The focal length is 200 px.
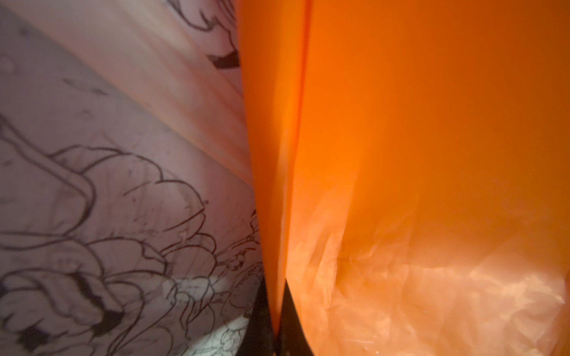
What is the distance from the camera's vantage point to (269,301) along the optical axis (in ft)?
0.245

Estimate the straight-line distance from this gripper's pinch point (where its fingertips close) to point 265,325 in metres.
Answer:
0.030

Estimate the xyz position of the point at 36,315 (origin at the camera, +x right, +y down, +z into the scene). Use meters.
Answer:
(-0.063, 0.035, 0.053)

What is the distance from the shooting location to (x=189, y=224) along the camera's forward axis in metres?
0.070

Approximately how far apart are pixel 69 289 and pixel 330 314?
0.120 metres

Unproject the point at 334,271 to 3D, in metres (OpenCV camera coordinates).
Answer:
(0.035, 0.052, 0.114)

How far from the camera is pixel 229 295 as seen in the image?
8.6 cm

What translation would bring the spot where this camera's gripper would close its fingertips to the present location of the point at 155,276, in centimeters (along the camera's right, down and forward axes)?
(-3.9, -1.8, -2.7)

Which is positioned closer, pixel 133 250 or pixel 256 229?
pixel 133 250

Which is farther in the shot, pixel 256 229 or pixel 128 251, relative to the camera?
pixel 256 229

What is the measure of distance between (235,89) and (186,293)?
7.2 cm

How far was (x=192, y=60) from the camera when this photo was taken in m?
0.059

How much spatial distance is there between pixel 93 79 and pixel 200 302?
0.077 meters

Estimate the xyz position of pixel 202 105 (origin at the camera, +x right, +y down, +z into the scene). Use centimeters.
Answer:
(-2.2, -2.0, 6.3)

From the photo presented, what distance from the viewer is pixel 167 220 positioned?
0.065 meters

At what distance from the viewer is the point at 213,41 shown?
0.061 meters

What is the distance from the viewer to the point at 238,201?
0.078m

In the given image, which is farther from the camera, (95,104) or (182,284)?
(182,284)

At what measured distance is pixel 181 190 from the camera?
0.066 metres

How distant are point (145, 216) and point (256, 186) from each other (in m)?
0.038

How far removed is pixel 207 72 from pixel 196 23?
0.039ft

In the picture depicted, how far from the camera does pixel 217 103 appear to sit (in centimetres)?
6.5
